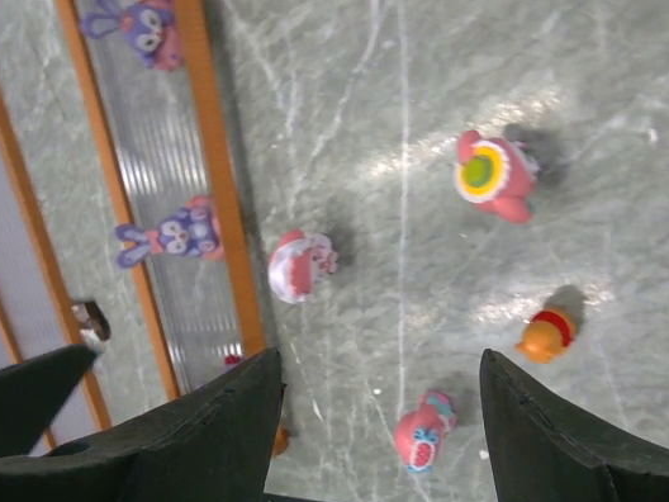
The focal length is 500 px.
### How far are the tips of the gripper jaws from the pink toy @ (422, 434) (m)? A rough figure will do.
0.23m.

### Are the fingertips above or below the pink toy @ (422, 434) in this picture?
Above.

